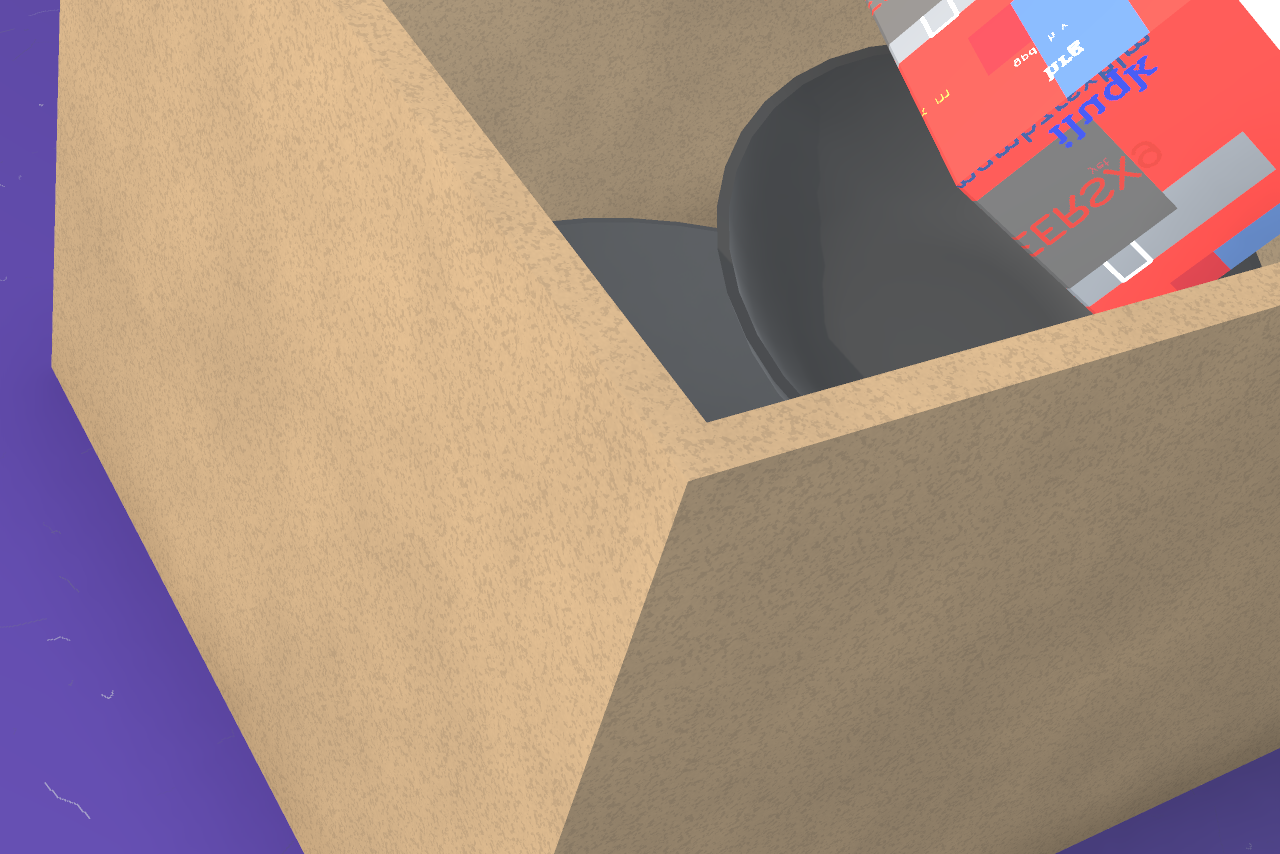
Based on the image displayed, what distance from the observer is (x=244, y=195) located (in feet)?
1.343

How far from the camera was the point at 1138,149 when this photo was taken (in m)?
0.394

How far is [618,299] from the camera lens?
1.907ft

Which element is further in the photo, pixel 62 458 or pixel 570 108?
pixel 570 108

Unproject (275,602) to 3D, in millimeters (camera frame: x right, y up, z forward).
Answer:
(-85, -41, 453)

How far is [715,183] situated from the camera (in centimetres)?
66.2

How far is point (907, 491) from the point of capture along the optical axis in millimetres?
326

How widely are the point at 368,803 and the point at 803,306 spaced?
0.169 m

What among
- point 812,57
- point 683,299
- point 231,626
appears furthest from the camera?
point 812,57

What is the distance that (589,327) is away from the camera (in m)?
0.305

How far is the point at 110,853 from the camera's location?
1.531ft

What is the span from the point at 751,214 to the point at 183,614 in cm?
18.5

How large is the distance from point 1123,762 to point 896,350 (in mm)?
123

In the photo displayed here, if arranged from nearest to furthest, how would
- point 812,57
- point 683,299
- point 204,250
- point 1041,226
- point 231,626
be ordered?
point 1041,226 → point 204,250 → point 231,626 → point 683,299 → point 812,57

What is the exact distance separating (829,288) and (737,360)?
0.084 metres

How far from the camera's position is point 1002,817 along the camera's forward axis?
1.585 ft

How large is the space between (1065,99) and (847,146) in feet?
0.445

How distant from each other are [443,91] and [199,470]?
0.172m

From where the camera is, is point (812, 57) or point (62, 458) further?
point (812, 57)

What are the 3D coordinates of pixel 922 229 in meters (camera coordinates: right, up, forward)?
(0.077, 0.054, 0.526)

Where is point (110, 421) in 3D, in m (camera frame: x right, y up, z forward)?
(-0.146, 0.002, 0.534)

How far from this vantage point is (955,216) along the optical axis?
52.9cm

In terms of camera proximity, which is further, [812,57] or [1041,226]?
[812,57]
